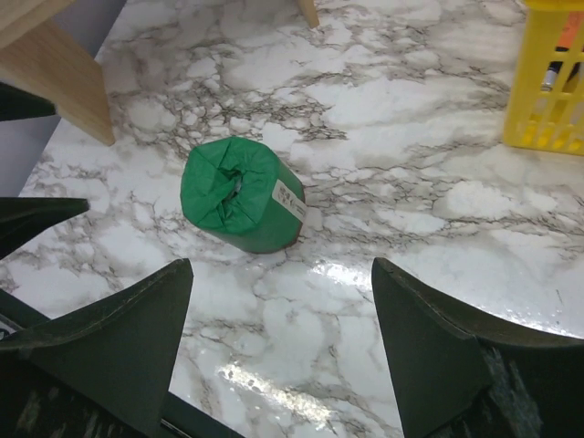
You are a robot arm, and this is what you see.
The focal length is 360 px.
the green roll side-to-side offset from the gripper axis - 4.4 centimeters left
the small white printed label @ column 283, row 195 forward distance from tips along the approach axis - 17.7 centimeters
